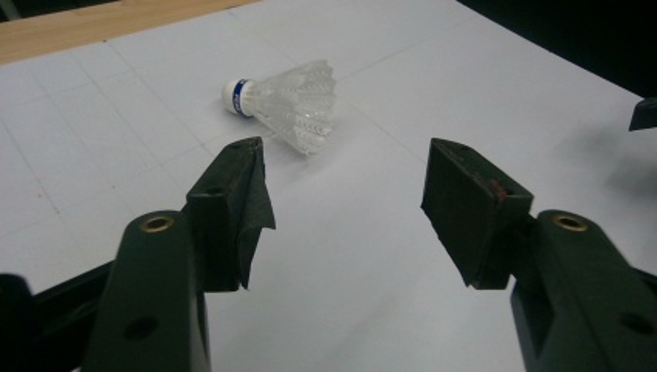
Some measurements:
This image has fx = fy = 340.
Prompt: Give me the depth of the spot at pixel (211,227).
Response: 79 mm.

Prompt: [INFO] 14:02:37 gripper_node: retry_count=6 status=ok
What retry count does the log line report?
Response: 6

Prompt: Along the viewing direction, how far away is the shuttlecock @ (287,103)?
Response: 205 mm.

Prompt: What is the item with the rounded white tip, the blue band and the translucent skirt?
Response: A shuttlecock

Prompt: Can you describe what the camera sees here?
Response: A white shuttlecock with a blue band lies on its side on a pale surface marked with faint lines. Two dark gripper fingers reach in from the left and right in the foreground. A strip of light wood runs along the upper left, and the upper right corner is dark.

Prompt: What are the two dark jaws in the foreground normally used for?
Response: Gripping and picking up objects

Prompt: Check whether the spot at pixel (563,200) lies at a greater depth than the spot at pixel (157,202).
Response: Yes.

